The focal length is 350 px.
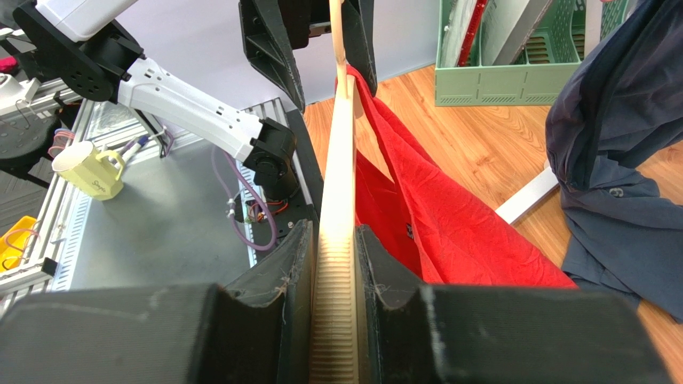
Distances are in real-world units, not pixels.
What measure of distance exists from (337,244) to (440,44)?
2.359 ft

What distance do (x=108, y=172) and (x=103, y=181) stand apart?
21mm

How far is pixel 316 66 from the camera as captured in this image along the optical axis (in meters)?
0.816

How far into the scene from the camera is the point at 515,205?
519 mm

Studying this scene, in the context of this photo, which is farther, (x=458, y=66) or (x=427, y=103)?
(x=427, y=103)

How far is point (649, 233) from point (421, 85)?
50.0 centimetres

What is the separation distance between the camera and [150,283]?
0.588 meters

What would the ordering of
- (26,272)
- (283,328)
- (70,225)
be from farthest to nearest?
(70,225) → (26,272) → (283,328)

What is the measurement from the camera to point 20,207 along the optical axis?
181.8 centimetres

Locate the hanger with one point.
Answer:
[341, 160]

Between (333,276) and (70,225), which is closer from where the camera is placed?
(333,276)

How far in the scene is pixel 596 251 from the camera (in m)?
0.447

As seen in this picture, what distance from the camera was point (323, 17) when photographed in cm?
31.9

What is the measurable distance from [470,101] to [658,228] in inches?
14.93

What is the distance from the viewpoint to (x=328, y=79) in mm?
832

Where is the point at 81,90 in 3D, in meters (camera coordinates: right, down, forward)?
(-0.338, -0.132, 0.450)

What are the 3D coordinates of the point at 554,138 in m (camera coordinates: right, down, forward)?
(0.242, -0.058, 0.380)

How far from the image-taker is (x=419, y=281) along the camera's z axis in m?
0.086
